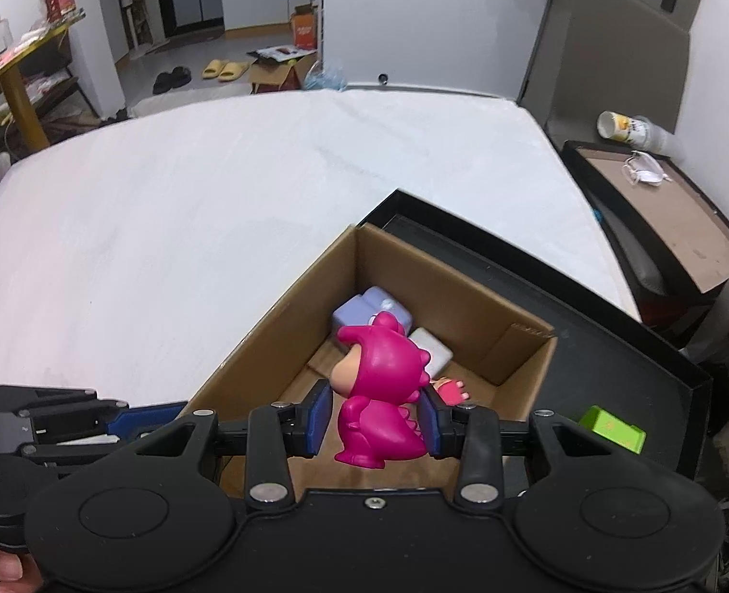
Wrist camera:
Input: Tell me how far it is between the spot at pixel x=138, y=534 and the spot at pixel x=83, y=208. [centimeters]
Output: 56.1
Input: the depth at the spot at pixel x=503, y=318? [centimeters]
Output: 22.1
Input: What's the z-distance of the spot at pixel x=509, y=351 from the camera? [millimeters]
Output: 235
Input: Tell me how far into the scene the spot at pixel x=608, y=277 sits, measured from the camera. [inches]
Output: 14.0
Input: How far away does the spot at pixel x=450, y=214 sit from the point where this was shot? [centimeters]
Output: 34.9
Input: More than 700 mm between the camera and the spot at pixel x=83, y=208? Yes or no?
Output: No
